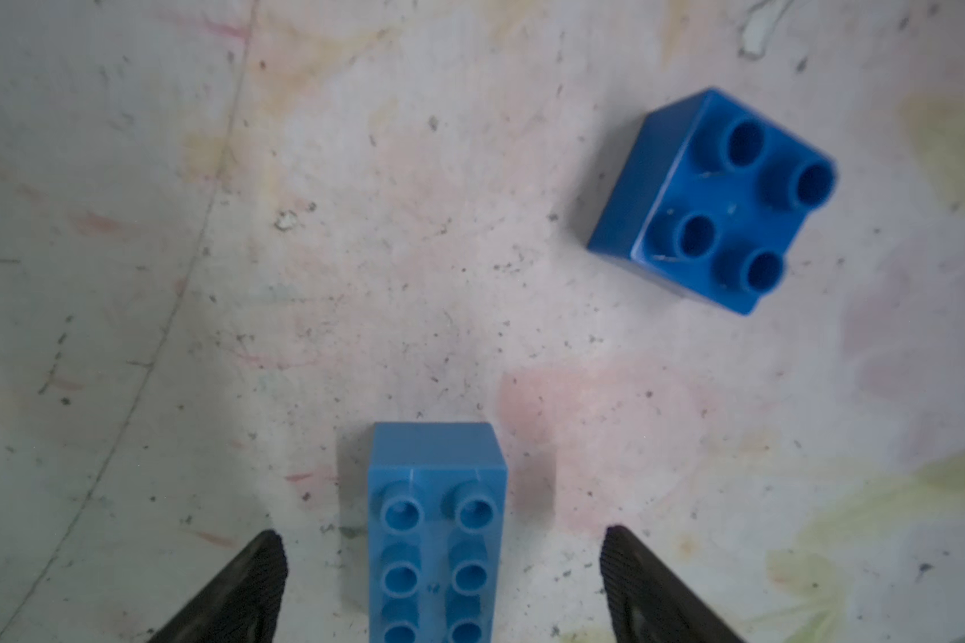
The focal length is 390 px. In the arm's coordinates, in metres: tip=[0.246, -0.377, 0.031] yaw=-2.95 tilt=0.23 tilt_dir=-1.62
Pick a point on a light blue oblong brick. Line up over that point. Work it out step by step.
Light blue oblong brick: at (437, 563)
Spot straight below the gripper: (444, 551)
Gap right in the image ≈ -0.002 m
Gap up in the image ≈ 0.001 m
Image right, in the arm's axes = (cos(yaw), sin(yaw)) = (cos(-2.95), sin(-2.95)) = (-0.982, -0.190)
Image up, in the arm's axes = (-sin(yaw), cos(yaw)) = (0.190, -0.982)
Move = gap right × image right + gap up × image up = -0.002 × (-0.982, -0.190) + 0.001 × (0.190, -0.982) = (0.002, -0.001) m
New position = tip + move = (0.246, -0.377) + (0.002, -0.001) = (0.248, -0.378) m
Length of the move = √(0.002² + (-0.001)²) = 0.002 m
Lined up already (within 0.02 m)? 0.002 < 0.02, so yes
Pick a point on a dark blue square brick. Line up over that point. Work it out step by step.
Dark blue square brick: at (716, 201)
Spot straight below the gripper: (444, 551)
Gap right in the image ≈ 0.054 m
Gap up in the image ≈ 0.077 m
Image right, in the arm's axes = (cos(yaw), sin(yaw)) = (cos(-2.95), sin(-2.95)) = (-0.982, -0.190)
Image up, in the arm's axes = (-sin(yaw), cos(yaw)) = (0.190, -0.982)
Move = gap right × image right + gap up × image up = 0.054 × (-0.982, -0.190) + 0.077 × (0.190, -0.982) = (-0.038, -0.086) m
New position = tip + move = (0.246, -0.377) + (-0.038, -0.086) = (0.208, -0.463) m
Length of the move = √((-0.038)² + (-0.086)²) = 0.094 m
Lined up already (within 0.02 m)? 0.094 ≥ 0.02, so no
